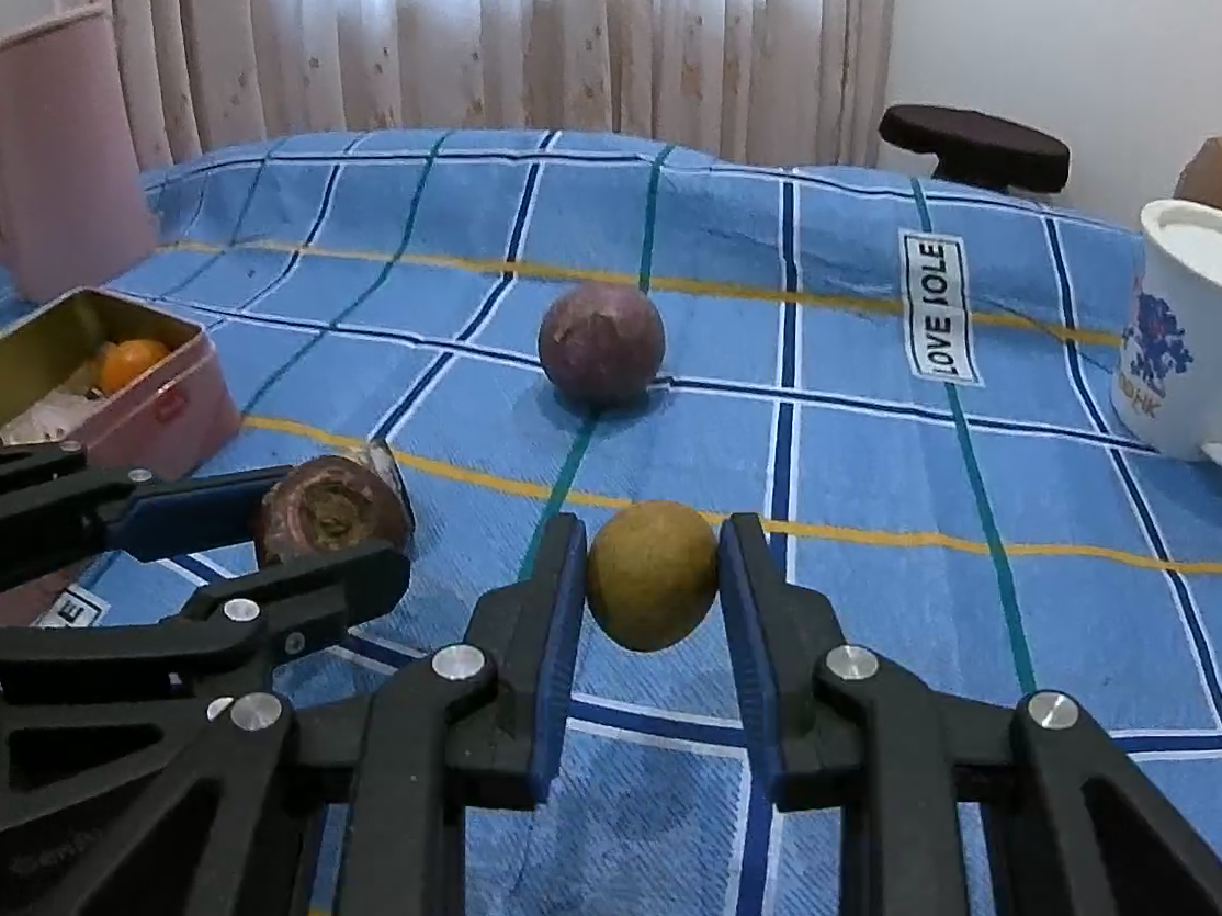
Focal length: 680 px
Q: If the image is revealed gradually from the bottom up, which of the round olive-brown fruit at [653, 556] or the purple round fruit at [598, 334] appears last?
A: The purple round fruit
Q: If this photo were printed on clear film and viewed from the back, would the white mug be on the right or left of the purple round fruit at [598, 334]?
A: Left
Q: If the gripper were directly over the round olive-brown fruit at [653, 556] but should be over the white mug, which way should it shift to correct the error, right or left?
A: Right
Q: Cutting a taut straight cable from the camera to each object, which object, the white mug or the round olive-brown fruit at [653, 556], gets the longer cable?
A: The white mug
